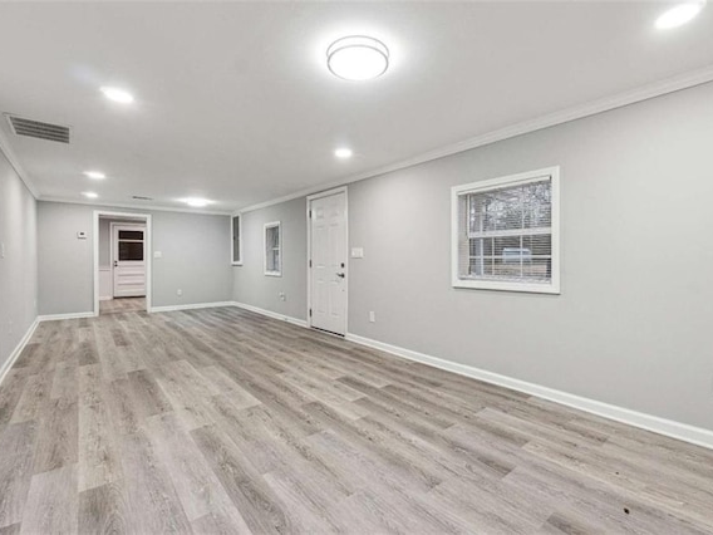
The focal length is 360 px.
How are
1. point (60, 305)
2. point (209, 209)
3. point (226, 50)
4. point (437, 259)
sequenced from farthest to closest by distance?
point (209, 209) → point (60, 305) → point (437, 259) → point (226, 50)

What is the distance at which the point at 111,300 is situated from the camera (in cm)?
944

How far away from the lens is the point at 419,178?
13.0 feet

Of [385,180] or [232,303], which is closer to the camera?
[385,180]

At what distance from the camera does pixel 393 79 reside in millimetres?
2294

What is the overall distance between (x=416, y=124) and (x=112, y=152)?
324cm

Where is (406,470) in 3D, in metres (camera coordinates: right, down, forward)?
(0.27, 1.10, 1.93)

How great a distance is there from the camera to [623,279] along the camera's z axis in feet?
8.12

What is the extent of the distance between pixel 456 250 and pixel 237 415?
2.42 metres

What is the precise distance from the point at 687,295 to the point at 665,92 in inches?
52.5

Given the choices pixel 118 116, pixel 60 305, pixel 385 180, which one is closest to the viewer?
pixel 118 116

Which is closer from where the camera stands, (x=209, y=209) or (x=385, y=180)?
(x=385, y=180)

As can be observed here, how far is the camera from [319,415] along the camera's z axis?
103 inches

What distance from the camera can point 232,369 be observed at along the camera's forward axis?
3.70 m

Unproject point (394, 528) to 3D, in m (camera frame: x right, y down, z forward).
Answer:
(0.17, 1.11, 1.51)

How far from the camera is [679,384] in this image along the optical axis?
2239 mm

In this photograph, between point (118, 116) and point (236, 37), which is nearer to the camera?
point (236, 37)

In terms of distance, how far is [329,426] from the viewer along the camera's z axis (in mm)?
2447

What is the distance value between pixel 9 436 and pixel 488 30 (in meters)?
3.71

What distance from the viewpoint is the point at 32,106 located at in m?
2.74

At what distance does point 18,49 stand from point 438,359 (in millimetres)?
3883

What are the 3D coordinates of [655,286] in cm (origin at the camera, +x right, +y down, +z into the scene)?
(201, 13, 233)

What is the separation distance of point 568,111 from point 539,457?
96.6 inches
